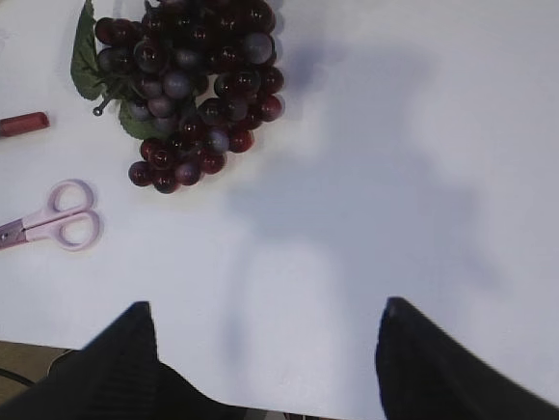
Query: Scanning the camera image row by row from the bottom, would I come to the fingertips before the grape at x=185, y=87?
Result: yes
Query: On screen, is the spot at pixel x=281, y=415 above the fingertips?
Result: no
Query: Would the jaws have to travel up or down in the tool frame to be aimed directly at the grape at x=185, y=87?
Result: up
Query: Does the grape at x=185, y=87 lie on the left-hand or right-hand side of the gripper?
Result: left
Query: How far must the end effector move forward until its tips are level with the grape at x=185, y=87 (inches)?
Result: 8.4
